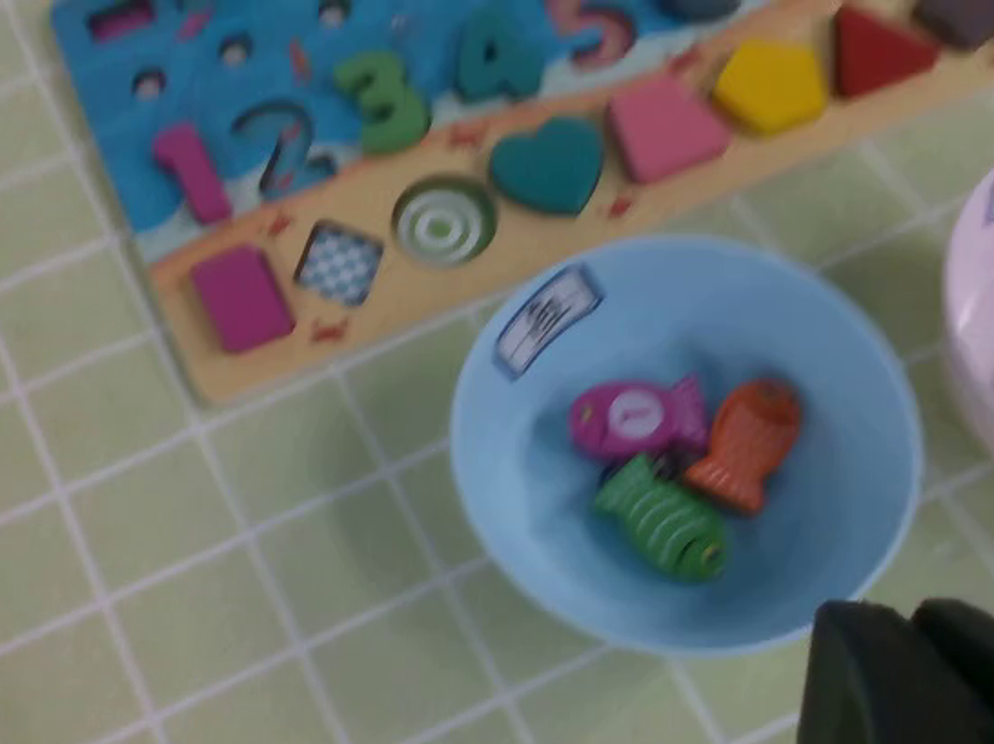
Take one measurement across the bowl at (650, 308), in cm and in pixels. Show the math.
True size ≈ 11.8 cm
Edge pixels: (452, 444), (920, 444)
Size in pixels = 920 − 452 = 468 px
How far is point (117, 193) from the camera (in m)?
0.378
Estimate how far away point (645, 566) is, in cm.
31.7
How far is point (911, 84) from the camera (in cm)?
36.2
